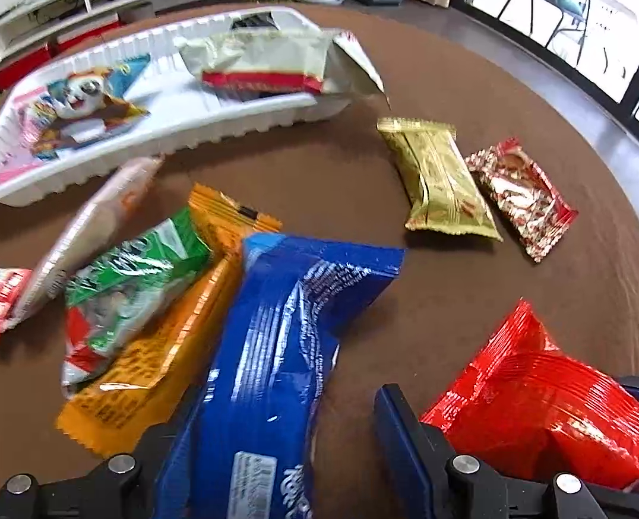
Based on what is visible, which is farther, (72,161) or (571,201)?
(571,201)

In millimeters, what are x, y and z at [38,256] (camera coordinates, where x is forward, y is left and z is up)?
(156, 151, 6)

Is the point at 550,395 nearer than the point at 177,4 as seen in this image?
Yes

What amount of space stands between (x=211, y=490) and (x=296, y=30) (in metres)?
0.238

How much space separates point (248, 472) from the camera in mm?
81

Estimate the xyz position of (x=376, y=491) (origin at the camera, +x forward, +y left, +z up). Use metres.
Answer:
(0.109, -0.022, -0.080)

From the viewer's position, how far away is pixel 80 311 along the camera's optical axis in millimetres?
123

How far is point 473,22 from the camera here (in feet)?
6.215

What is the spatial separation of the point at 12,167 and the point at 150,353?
0.181 m

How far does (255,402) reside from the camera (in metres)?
0.090

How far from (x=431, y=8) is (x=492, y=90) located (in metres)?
2.288

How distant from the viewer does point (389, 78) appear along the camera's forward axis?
275mm

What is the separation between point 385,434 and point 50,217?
20.7cm

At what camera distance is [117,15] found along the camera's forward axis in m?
1.325

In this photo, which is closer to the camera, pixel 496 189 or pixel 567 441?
pixel 567 441

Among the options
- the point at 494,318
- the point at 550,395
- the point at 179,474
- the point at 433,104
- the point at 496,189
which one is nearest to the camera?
the point at 179,474

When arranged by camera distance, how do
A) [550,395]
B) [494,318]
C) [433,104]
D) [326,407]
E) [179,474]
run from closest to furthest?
[179,474] < [550,395] < [326,407] < [494,318] < [433,104]

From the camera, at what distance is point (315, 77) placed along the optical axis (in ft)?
0.610

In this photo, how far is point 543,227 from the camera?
170 mm

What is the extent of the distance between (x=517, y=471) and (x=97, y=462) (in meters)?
0.150

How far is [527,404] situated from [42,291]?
0.186m

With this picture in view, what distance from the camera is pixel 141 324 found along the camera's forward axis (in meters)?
0.114

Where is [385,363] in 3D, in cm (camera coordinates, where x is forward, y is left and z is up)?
(13.8, -2.6, -4.0)
